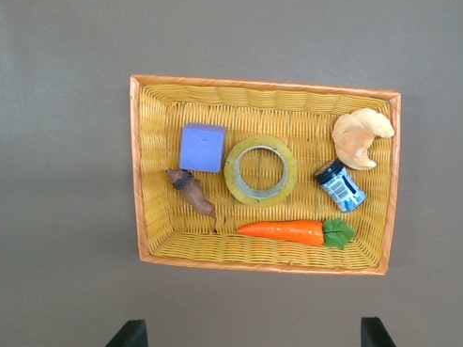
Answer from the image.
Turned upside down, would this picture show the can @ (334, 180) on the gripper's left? yes
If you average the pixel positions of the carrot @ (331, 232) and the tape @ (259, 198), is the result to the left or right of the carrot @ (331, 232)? left
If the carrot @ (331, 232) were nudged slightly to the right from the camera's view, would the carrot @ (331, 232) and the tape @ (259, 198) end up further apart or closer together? further apart
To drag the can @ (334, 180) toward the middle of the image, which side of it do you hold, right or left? left
